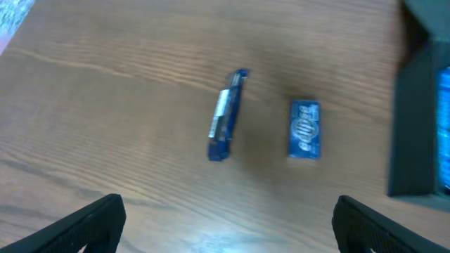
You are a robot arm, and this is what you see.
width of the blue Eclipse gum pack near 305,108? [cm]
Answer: 3.8 cm.
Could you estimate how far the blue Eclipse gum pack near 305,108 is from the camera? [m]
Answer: 0.313 m.
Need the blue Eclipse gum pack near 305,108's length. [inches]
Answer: 3.1 in.
